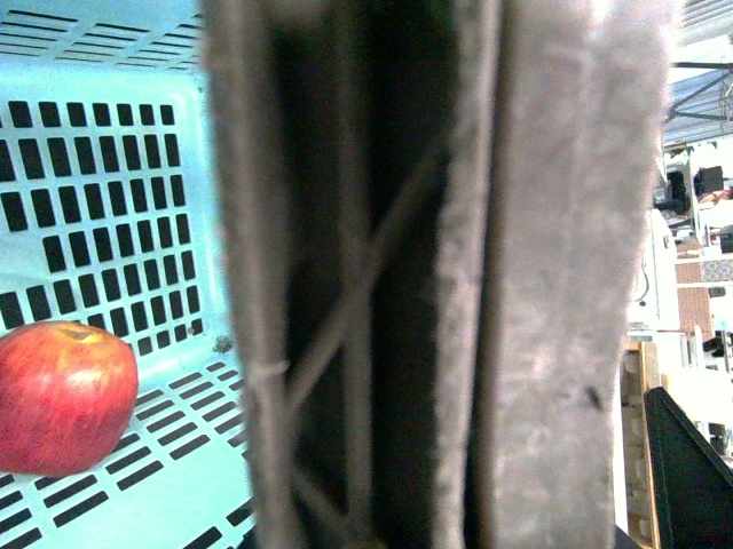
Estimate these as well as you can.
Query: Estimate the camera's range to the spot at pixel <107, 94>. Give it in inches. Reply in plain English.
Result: The spot at pixel <107, 94> lies at roughly 10.4in from the camera.
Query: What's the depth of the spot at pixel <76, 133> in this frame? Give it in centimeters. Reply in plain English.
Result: Looking through the camera, the spot at pixel <76, 133> is about 25.6cm away.
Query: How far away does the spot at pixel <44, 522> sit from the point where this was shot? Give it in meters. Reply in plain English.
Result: The z-distance from the camera to the spot at pixel <44, 522> is 0.226m.
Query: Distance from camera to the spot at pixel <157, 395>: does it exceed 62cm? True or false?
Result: false
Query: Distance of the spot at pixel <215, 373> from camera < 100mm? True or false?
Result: false
